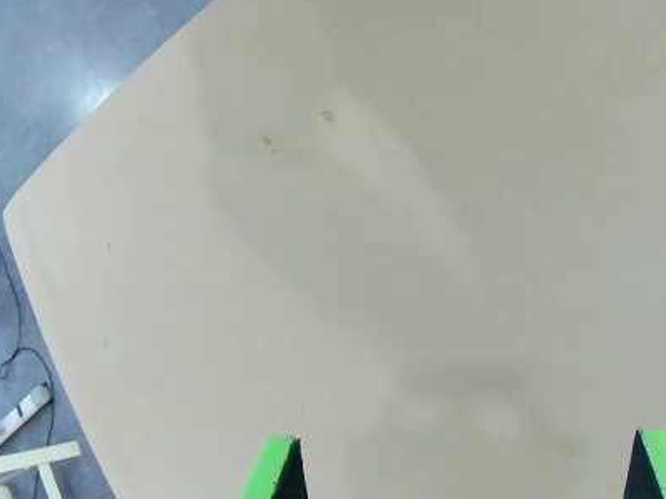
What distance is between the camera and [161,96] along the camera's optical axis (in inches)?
21.98

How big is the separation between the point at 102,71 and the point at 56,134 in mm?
264

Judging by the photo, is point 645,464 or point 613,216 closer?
point 645,464

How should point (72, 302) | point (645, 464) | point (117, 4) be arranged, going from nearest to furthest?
1. point (645, 464)
2. point (72, 302)
3. point (117, 4)

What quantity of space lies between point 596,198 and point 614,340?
0.103m

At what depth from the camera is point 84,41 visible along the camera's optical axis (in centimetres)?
184.0

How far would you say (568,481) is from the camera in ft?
1.265

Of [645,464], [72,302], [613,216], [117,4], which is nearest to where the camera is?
[645,464]

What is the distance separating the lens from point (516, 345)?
413 mm

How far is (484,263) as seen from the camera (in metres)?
0.429

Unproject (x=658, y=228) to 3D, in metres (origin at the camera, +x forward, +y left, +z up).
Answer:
(0.385, -0.230, 0.015)

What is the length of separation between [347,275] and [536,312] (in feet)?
0.481

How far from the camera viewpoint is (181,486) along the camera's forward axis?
1.638 ft

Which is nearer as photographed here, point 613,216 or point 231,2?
point 613,216

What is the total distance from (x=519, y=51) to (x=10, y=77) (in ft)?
6.886

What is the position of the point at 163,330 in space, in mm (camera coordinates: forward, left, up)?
(524, 153, -72)

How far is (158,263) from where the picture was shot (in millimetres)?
535

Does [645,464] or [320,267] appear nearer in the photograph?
[645,464]

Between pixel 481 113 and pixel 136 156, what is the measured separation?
32.5 centimetres

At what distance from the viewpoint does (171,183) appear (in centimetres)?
53.9

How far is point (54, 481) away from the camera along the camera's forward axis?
1593 millimetres

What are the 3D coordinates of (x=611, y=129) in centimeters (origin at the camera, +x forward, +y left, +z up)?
(40.5, -20.4, 8.8)

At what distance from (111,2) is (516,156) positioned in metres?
1.814
